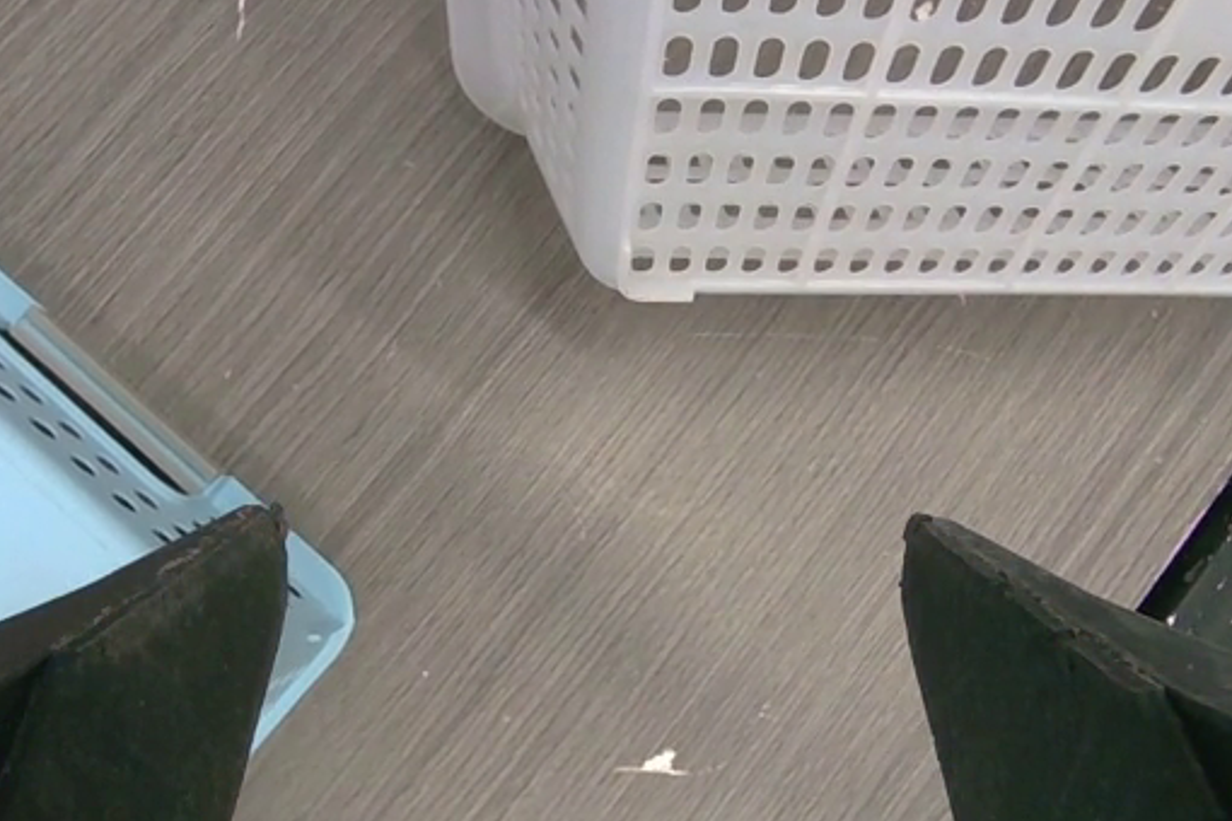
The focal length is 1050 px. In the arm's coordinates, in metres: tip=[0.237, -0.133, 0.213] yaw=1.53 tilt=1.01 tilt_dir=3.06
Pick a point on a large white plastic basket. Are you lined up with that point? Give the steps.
Large white plastic basket: at (890, 56)
Going straight down, the gripper lands at: (553, 540)
Error right in the image ~ 0.067 m
Error up in the image ~ 0.102 m
Image right, in the arm's axes = (cos(yaw), sin(yaw)) = (cos(1.53), sin(1.53)) = (0.041, 0.999)
Image up, in the arm's axes = (-sin(yaw), cos(yaw)) = (-0.999, 0.041)
Move = error right * image right + error up * image up = 0.067 * (0.041, 0.999) + 0.102 * (-0.999, 0.041) = (-0.099, 0.071) m
Target = tip + move = (0.237, -0.133) + (-0.099, 0.071) = (0.138, -0.062) m
Distance to move = sqrt((-0.099)**2 + 0.071**2) = 0.122 m
Lined up (within 0.02 m)? 0.122 >= 0.02, so no
